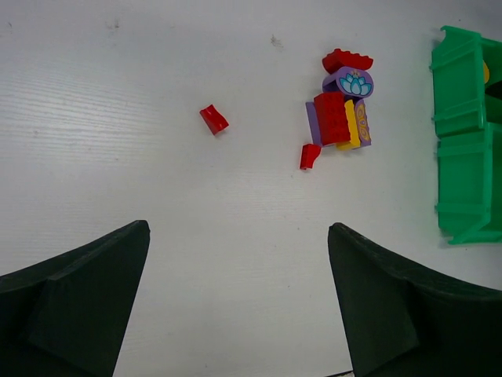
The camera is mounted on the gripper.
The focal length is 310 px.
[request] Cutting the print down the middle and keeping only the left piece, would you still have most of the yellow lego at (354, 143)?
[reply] no
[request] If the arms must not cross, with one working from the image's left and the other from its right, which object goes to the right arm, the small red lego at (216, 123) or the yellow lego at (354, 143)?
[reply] the yellow lego
